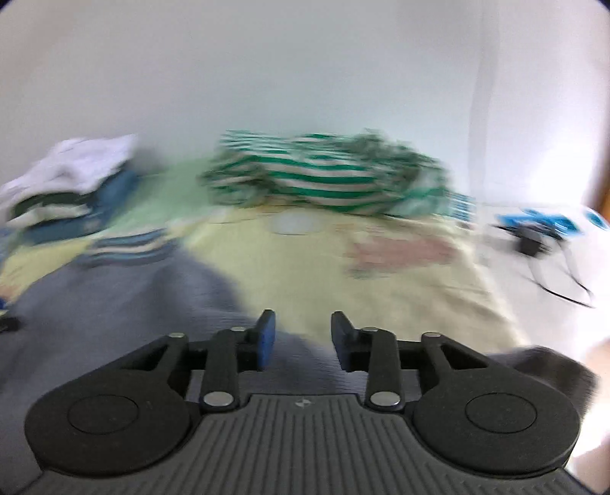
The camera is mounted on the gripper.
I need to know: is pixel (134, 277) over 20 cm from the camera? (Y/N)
Y

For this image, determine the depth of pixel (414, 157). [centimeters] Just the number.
36.1

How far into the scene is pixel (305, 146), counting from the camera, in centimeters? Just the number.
39.1

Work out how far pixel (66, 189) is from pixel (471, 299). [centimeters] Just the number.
53.9

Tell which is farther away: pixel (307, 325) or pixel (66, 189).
pixel (66, 189)

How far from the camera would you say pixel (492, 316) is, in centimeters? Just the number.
21.1

